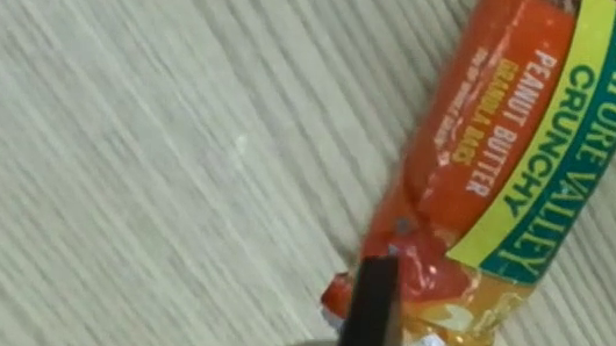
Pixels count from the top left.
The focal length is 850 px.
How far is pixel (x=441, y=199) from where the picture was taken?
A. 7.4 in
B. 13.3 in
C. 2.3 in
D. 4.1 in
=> A. 7.4 in
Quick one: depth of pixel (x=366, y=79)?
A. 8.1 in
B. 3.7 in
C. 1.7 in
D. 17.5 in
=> A. 8.1 in
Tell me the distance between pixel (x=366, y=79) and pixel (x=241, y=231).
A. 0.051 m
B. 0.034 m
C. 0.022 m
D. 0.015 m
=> A. 0.051 m
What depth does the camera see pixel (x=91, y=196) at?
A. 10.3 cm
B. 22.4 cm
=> B. 22.4 cm
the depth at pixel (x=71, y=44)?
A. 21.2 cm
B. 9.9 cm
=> A. 21.2 cm
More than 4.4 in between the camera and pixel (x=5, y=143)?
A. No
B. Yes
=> B. Yes
